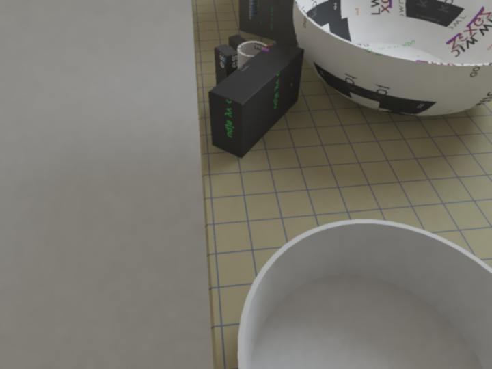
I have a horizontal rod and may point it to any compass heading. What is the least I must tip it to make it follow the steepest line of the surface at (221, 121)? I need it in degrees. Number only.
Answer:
90
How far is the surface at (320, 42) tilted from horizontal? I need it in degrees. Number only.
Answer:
87
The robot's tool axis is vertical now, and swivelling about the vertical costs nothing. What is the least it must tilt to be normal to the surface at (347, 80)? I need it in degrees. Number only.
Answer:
71
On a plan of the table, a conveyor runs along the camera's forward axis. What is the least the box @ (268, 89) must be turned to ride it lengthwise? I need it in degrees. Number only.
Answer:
33
